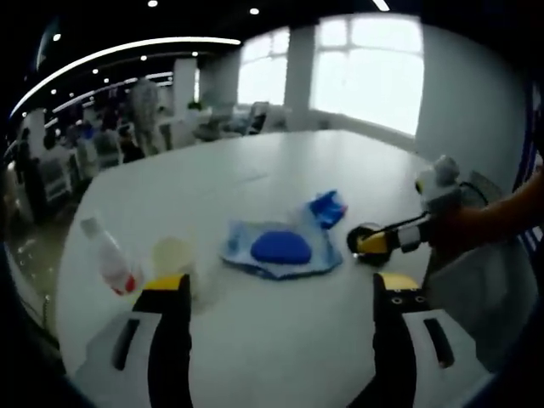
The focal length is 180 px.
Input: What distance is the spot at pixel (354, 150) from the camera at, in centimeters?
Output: I'd say 110.7 cm.
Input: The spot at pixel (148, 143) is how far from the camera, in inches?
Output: The depth is 77.9 in.
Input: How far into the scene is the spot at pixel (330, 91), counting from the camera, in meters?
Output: Roughly 2.343 m from the viewpoint.
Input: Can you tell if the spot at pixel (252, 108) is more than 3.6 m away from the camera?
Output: no
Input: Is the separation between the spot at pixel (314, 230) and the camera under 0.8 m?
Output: yes
